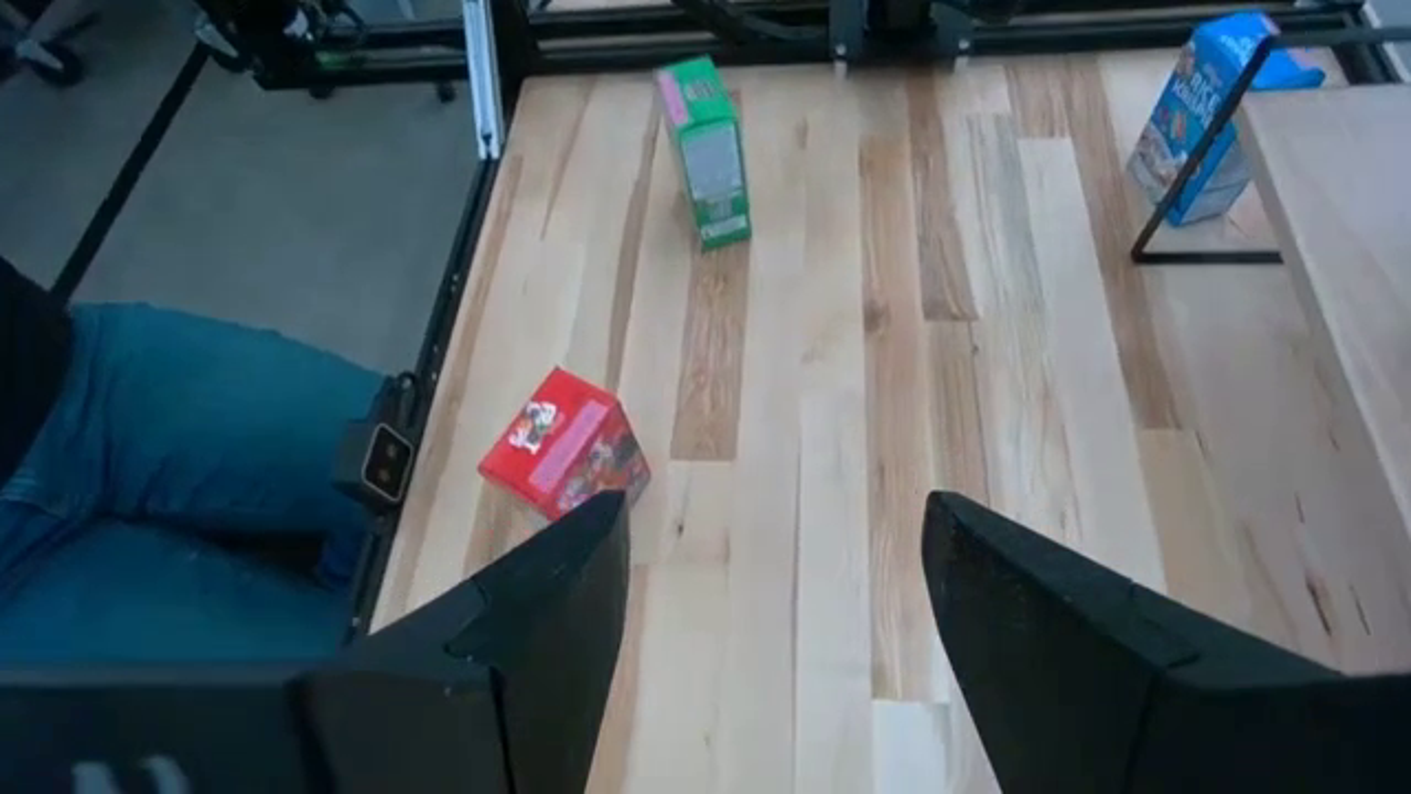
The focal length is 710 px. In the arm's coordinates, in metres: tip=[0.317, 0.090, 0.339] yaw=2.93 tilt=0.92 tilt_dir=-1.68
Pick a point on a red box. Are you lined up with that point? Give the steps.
Red box: at (565, 453)
Where the gripper would land if lowered vertically: (811, 758)
Error right in the image ≈ -0.118 m
Error up in the image ≈ 0.134 m
Image right, in the arm's axes = (cos(yaw), sin(yaw)) = (cos(2.93), sin(2.93)) = (-0.978, 0.210)
Image up, in the arm's axes = (-sin(yaw), cos(yaw)) = (-0.210, -0.978)
Move = error right × image right + error up × image up = -0.118 × (-0.978, 0.210) + 0.134 × (-0.210, -0.978) = (0.087, -0.156) m
Goal = tip + move = (0.317, 0.090) + (0.087, -0.156) = (0.404, -0.066) m
Length of the move = √(0.087² + (-0.156)²) = 0.179 m
Lined up (within 0.02 m)? 0.179 ≥ 0.02, so no
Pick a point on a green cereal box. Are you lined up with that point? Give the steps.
Green cereal box: at (697, 109)
Where the gripper would land if lowered vertically: (811, 758)
Error right in the image ≈ -0.049 m
Error up in the image ≈ 0.384 m
Image right, in the arm's axes = (cos(yaw), sin(yaw)) = (cos(2.93), sin(2.93)) = (-0.978, 0.210)
Image up, in the arm's axes = (-sin(yaw), cos(yaw)) = (-0.210, -0.978)
Move = error right × image right + error up × image up = -0.049 × (-0.978, 0.210) + 0.384 × (-0.210, -0.978) = (-0.033, -0.386) m
Goal = tip + move = (0.317, 0.090) + (-0.033, -0.386) = (0.284, -0.296) m
Length of the move = √((-0.033)² + (-0.386)²) = 0.387 m
Lined up (within 0.02 m)? 0.387 ≥ 0.02, so no
